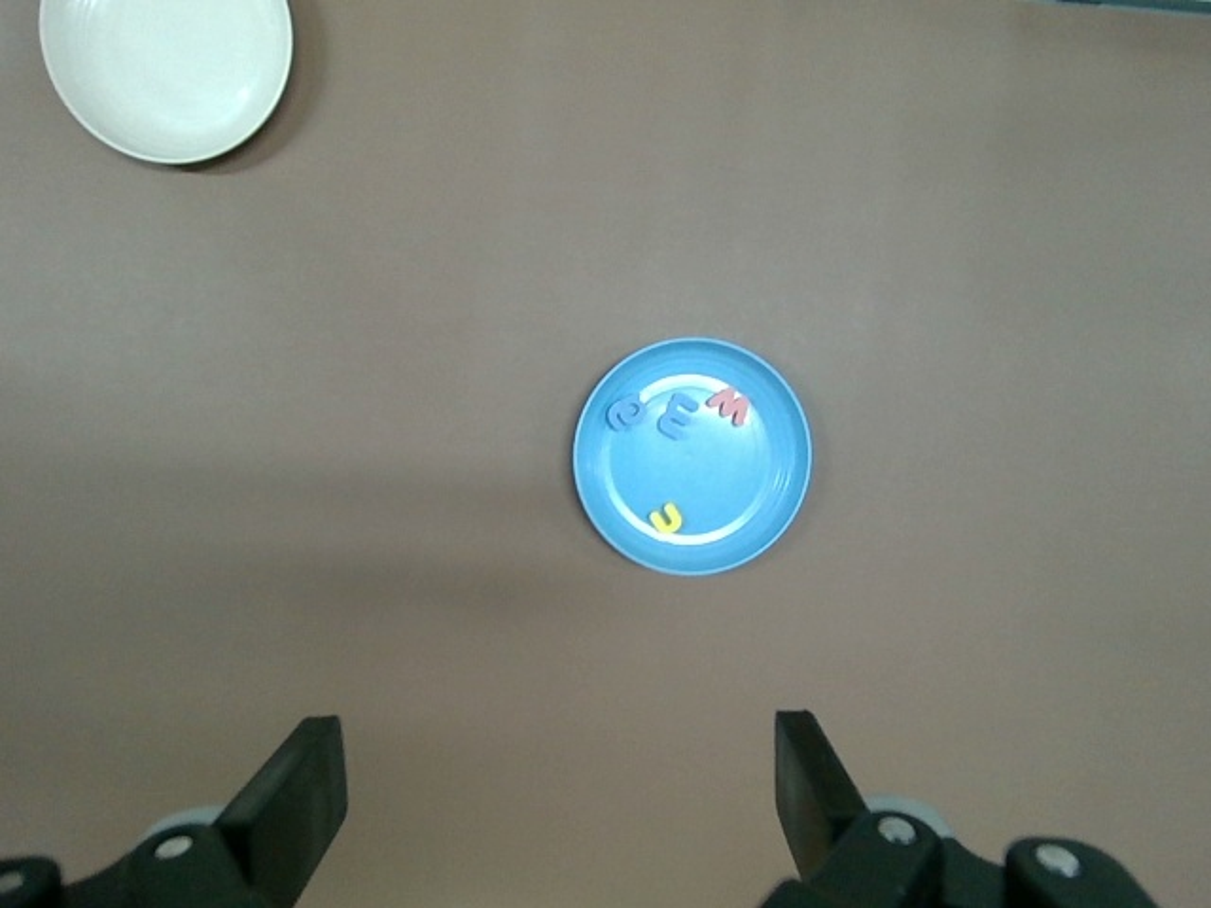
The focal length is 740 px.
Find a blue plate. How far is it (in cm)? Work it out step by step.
Location: (691, 449)
Edge pixels: (574, 456), (810, 456)
Size in pixels = 810 - 574 = 236 px
Actual size: about 19.7 cm
Depth = focal length * actual size / size in pixels = 740 * 19.7 / 236 = 61.8 cm
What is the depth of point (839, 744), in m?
0.649
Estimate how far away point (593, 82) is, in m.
0.605
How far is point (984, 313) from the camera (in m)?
0.620
